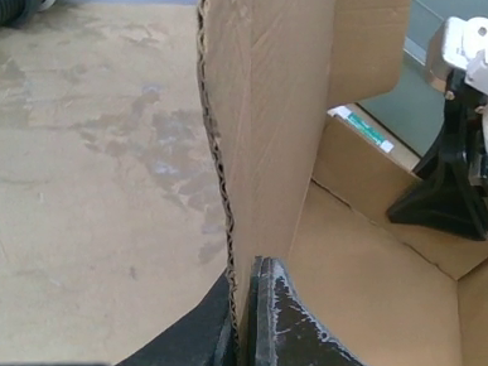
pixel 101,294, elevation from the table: 0.0 cm
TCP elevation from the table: 23.6 cm
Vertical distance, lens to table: 35.5 cm
